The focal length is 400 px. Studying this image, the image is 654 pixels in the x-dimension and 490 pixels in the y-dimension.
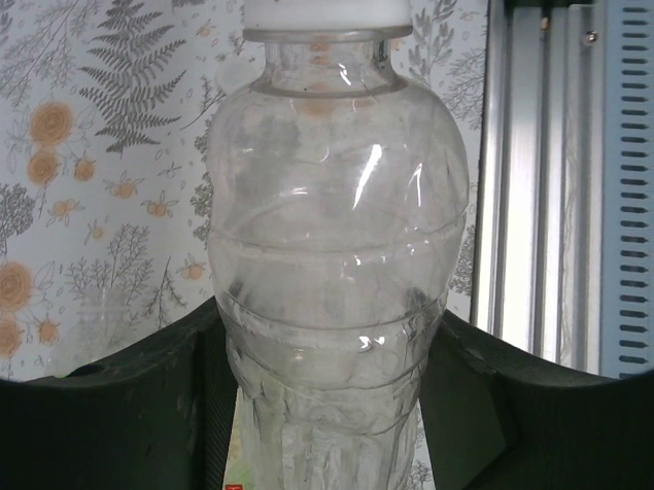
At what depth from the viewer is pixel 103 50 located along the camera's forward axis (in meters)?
0.360

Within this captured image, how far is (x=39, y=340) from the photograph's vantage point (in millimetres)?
328

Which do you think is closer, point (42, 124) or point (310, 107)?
point (310, 107)

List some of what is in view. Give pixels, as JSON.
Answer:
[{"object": "clear bottle", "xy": [337, 254]}]

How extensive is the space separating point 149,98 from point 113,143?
0.051 m

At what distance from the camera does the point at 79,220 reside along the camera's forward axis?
1.113ft

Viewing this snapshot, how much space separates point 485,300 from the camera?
304 mm

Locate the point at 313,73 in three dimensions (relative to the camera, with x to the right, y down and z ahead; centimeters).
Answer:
(-0.2, -3.0, 7.1)

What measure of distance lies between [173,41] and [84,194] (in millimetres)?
156

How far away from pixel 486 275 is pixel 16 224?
0.394 m

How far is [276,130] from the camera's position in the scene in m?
0.076

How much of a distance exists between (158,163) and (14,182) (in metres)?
0.133

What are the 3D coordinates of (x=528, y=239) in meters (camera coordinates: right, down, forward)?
(0.154, -0.004, 0.307)

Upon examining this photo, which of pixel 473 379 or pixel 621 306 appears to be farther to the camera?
pixel 621 306

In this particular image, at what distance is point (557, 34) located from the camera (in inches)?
12.88

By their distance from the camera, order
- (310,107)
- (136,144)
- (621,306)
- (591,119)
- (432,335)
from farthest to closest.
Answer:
(136,144), (591,119), (621,306), (432,335), (310,107)

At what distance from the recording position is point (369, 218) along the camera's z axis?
3.00 inches

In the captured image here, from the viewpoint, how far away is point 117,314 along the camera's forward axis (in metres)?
0.325
